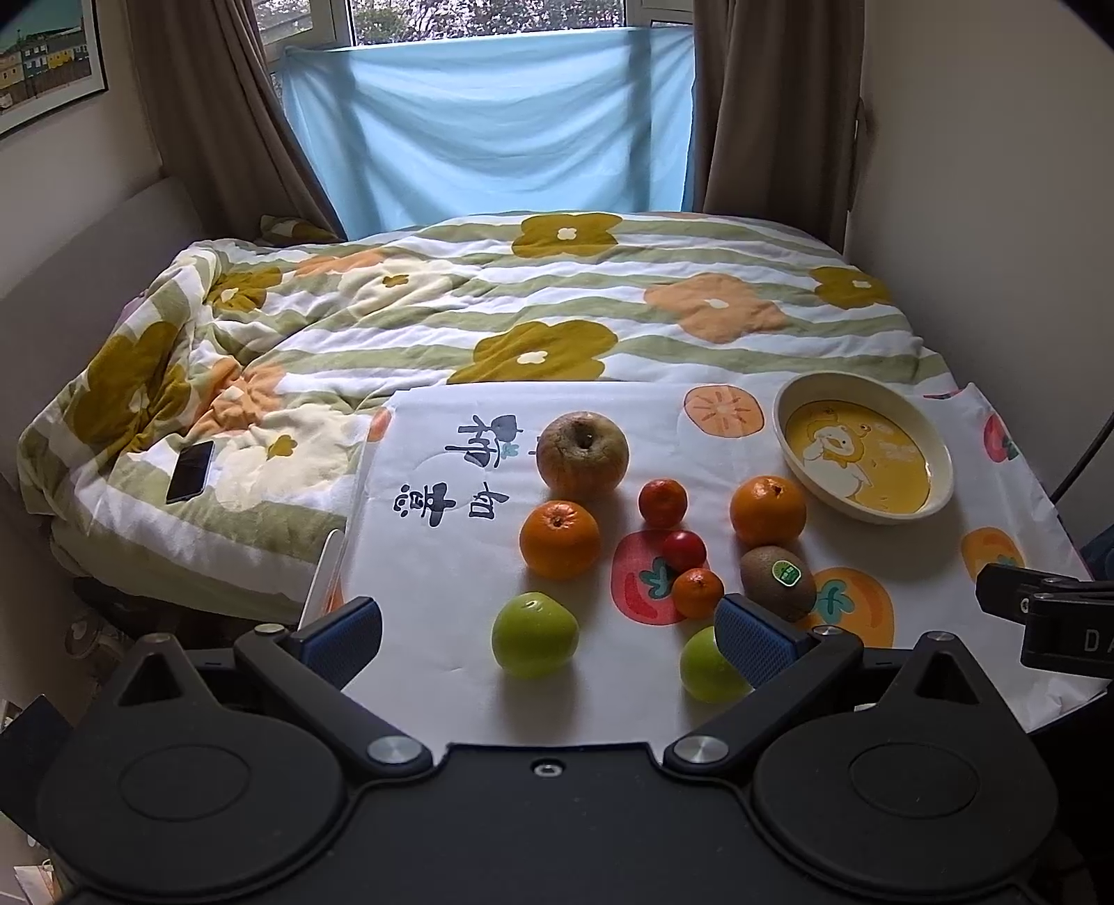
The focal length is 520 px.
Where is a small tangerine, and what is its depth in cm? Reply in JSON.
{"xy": [662, 502], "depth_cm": 39.2}
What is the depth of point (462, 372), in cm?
87.2
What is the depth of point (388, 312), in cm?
102.7
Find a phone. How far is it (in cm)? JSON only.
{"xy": [190, 470], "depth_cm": 74.6}
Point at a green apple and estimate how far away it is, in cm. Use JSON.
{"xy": [535, 634], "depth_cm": 30.9}
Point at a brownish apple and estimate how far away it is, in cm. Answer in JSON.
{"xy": [583, 453], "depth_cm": 39.3}
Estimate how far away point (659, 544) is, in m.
0.399
